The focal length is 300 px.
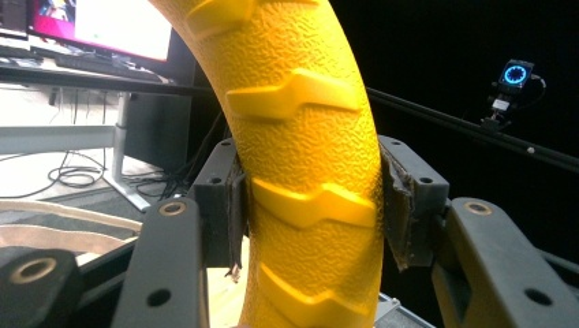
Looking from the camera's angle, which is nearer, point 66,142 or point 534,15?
point 534,15

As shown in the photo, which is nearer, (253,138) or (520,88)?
(253,138)

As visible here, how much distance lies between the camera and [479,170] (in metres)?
1.052

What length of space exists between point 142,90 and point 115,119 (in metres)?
0.976

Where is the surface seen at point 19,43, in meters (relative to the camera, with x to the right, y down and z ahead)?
(-1.242, -0.558, 1.358)

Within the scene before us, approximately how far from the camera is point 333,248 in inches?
3.30

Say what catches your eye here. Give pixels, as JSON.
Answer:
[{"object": "ring", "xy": [307, 170]}]

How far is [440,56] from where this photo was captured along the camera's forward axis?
1.076 m

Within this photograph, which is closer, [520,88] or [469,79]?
[520,88]

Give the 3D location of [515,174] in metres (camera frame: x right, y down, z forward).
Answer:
(0.766, 0.034, 0.997)

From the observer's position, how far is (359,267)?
0.087 meters

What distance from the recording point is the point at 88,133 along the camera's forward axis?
169.9cm

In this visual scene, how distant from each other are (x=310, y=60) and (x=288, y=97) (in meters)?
0.011

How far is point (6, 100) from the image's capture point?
264.8 cm

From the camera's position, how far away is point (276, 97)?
78 mm

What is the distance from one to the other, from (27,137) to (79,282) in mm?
1899

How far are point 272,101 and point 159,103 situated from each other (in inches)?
79.61

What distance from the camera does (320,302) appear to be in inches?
3.31
